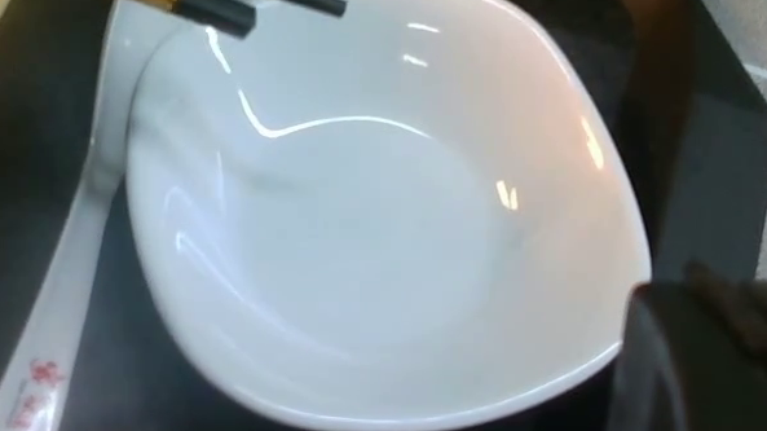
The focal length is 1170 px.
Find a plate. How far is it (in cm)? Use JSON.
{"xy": [386, 211], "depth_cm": 32.1}
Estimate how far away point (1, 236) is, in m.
0.317
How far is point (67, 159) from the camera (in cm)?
33.2
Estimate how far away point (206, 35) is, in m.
0.321
